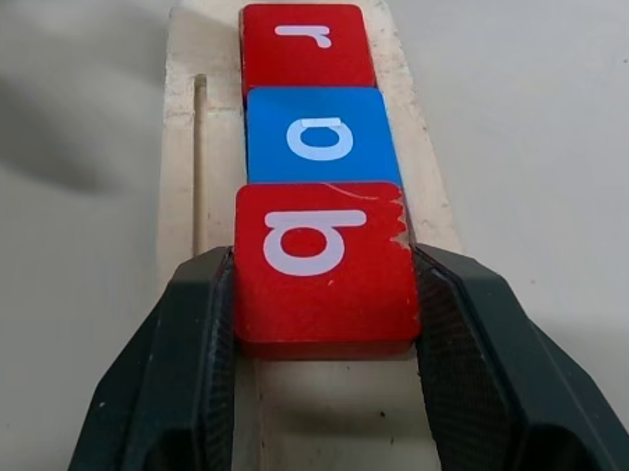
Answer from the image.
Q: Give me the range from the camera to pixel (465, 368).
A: Approx. 7.4cm.
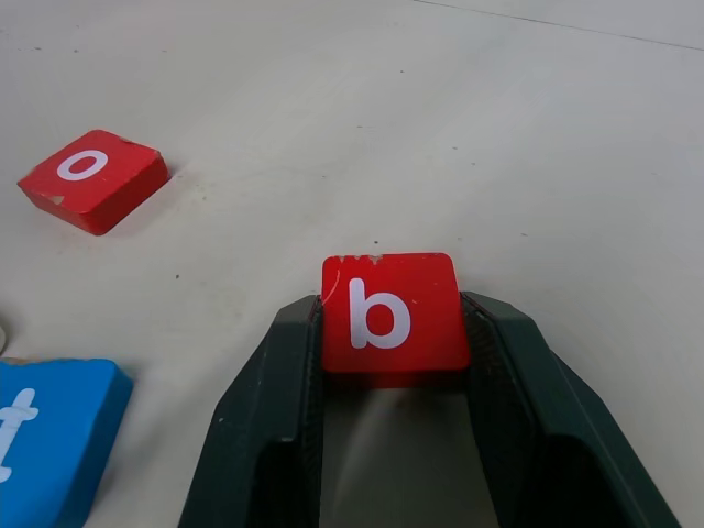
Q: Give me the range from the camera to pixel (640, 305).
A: Approx. 10.4cm.
